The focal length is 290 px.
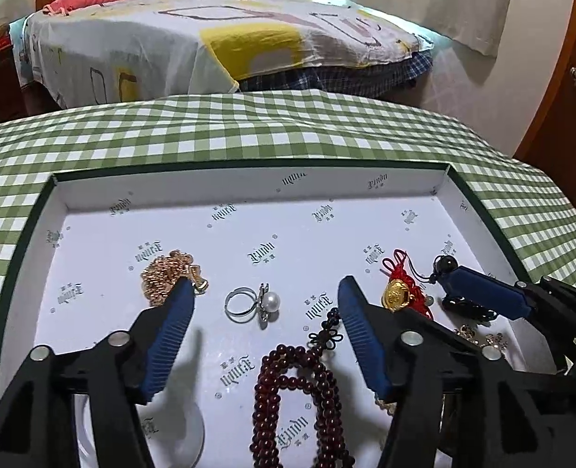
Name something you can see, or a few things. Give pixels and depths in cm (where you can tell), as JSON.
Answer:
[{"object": "dark red bead bracelet", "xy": [296, 403]}, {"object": "silver pearl ring", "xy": [249, 306]}, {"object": "gold chain", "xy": [168, 278]}, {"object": "green-and-white checked tablecloth", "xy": [219, 133], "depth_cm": 25.2}, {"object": "clear round bangle", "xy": [177, 445]}, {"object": "bed", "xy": [219, 34], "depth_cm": 33.3}]

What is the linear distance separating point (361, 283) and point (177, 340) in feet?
0.40

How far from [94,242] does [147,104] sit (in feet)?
0.70

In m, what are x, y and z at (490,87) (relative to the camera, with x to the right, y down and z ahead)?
(1.125, -0.755, 1.122)

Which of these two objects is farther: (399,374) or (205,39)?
(205,39)

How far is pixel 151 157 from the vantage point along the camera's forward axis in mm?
228

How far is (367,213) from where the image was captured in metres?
0.22

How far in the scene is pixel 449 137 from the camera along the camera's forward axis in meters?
0.42

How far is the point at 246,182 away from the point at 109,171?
96mm

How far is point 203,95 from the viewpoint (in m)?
0.33

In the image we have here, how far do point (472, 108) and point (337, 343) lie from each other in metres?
1.68

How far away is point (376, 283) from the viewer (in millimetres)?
180

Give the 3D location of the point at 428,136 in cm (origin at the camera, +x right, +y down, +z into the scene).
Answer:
(22.4, -14.8, 39.5)

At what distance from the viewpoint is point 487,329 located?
166 millimetres

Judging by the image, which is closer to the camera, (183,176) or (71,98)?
(183,176)

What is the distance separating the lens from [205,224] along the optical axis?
0.19 meters

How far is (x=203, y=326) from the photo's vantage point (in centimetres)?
14.4

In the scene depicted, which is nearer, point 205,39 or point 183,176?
point 183,176
